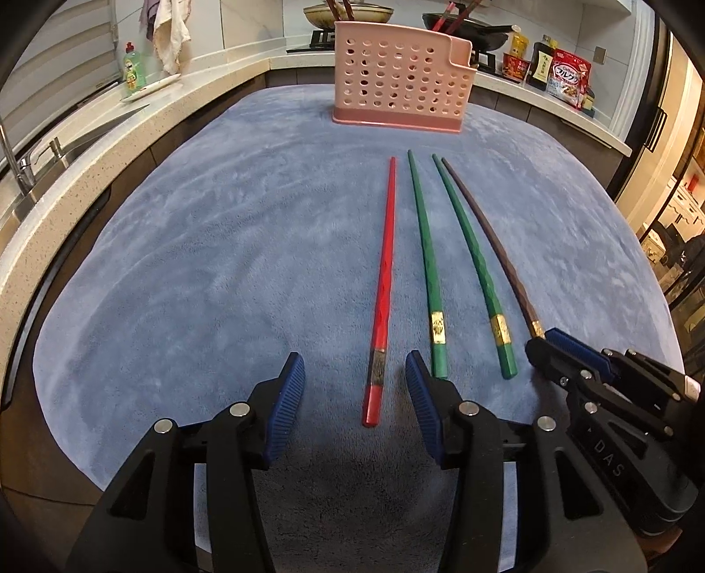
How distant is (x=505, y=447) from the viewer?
0.062 meters

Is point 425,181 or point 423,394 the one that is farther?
point 425,181

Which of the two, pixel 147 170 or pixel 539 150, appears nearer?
pixel 147 170

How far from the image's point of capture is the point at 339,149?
0.262m

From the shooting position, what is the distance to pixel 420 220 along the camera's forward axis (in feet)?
0.651

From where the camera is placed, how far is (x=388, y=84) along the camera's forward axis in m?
0.266

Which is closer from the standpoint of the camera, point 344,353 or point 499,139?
point 344,353

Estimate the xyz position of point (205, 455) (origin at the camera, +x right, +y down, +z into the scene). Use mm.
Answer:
(-47, 54, 64)

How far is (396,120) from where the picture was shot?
1.010ft

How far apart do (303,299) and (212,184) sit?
0.162 metres

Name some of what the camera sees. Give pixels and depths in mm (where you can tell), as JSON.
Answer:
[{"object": "pink perforated holder", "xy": [401, 79], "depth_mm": 258}, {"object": "dish soap bottle", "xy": [134, 71]}, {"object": "blue cloth", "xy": [220, 264], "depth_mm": 167}]

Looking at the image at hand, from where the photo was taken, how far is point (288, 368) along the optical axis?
0.106m

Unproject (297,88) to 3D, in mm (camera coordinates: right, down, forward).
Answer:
(-114, -404, 438)

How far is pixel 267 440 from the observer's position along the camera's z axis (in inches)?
2.67

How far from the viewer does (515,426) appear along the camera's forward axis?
6.9cm

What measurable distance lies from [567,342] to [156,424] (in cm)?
20.8

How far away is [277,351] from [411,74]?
334 mm

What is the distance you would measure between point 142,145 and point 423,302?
0.402 metres
